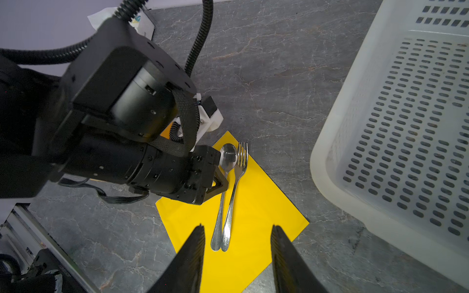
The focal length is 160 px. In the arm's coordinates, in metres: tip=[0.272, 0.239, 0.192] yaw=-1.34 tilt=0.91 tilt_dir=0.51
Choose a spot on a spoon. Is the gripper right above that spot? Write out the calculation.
Spoon: at (228, 157)
Where the gripper would land: (273, 222)
Gap right in the image ≈ -0.072 m
Gap up in the image ≈ 0.102 m
Image right, in the arm's axes = (cos(yaw), sin(yaw)) = (cos(-1.34), sin(-1.34)) = (0.229, -0.973)
Image up, in the arm's axes = (-sin(yaw), cos(yaw)) = (0.973, 0.229)
Move = gap right × image right + gap up × image up = -0.072 × (0.229, -0.973) + 0.102 × (0.973, 0.229) = (0.083, 0.093) m
New position = tip + move = (0.272, 0.239) + (0.083, 0.093) = (0.355, 0.332) m
Length of the move = √(0.083² + 0.093²) = 0.125 m
Lined up (within 0.02 m)? 0.125 ≥ 0.02, so no
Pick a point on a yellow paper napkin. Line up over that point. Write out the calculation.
Yellow paper napkin: at (264, 208)
Where the gripper would land: (273, 222)
Gap right in the image ≈ -0.013 m
Gap up in the image ≈ 0.019 m
Image right, in the arm's axes = (cos(yaw), sin(yaw)) = (cos(-1.34), sin(-1.34)) = (0.229, -0.973)
Image up, in the arm's axes = (-sin(yaw), cos(yaw)) = (0.973, 0.229)
Move = gap right × image right + gap up × image up = -0.013 × (0.229, -0.973) + 0.019 × (0.973, 0.229) = (0.016, 0.017) m
New position = tip + move = (0.272, 0.239) + (0.016, 0.017) = (0.288, 0.256) m
Length of the move = √(0.016² + 0.017²) = 0.023 m
Already lined up (within 0.02 m)? 0.023 ≥ 0.02, so no
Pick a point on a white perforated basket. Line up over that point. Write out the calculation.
White perforated basket: at (391, 150)
Where the gripper would land: (273, 222)
Gap right in the image ≈ 0.170 m
Gap up in the image ≈ 0.086 m
Image right, in the arm's axes = (cos(yaw), sin(yaw)) = (cos(-1.34), sin(-1.34)) = (0.229, -0.973)
Image up, in the arm's axes = (-sin(yaw), cos(yaw)) = (0.973, 0.229)
Move = gap right × image right + gap up × image up = 0.170 × (0.229, -0.973) + 0.086 × (0.973, 0.229) = (0.123, -0.146) m
New position = tip + move = (0.272, 0.239) + (0.123, -0.146) = (0.395, 0.093) m
Length of the move = √(0.123² + (-0.146)²) = 0.191 m
Already lined up (within 0.02 m)? 0.191 ≥ 0.02, so no
